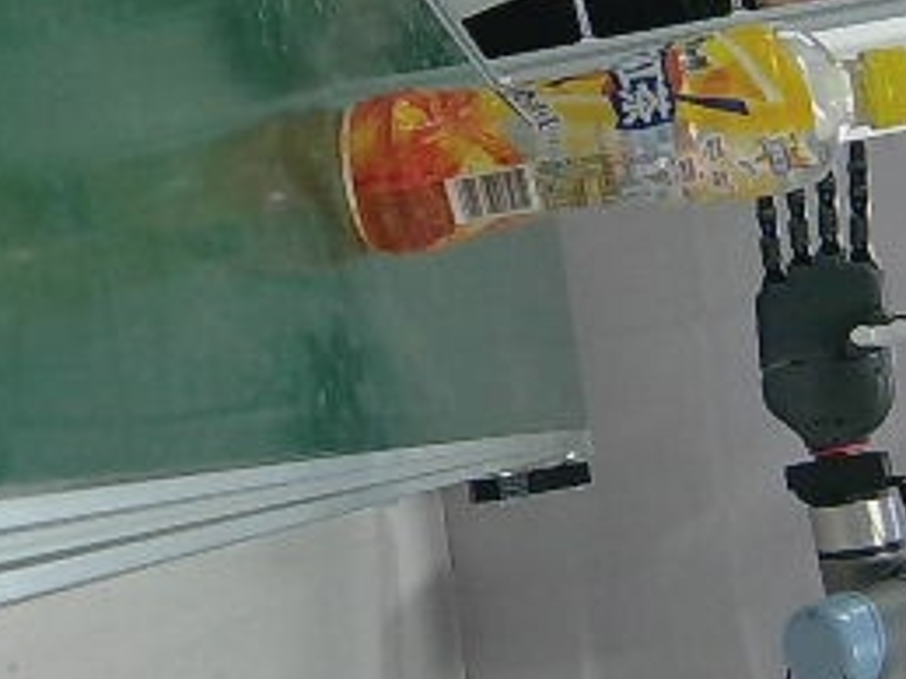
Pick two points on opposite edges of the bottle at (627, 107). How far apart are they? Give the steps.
Actual size ≈ 6.0 cm
Endpoints: (619, 56), (643, 201)
Apparent size = √((643 - 619)² + (201 - 56)²) = 147 px
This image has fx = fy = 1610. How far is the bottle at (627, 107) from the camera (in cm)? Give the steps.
Distance from the camera = focal length · actual size / apparent size = 1610 · 6.0 / 147 = 65.7 cm
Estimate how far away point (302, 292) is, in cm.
51.7
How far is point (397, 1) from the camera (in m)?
0.818
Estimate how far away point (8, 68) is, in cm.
30.2
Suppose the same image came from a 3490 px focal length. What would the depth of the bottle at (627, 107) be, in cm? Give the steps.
Distance from the camera = focal length · actual size / apparent size = 3490 · 6.0 / 147 = 142.4 cm
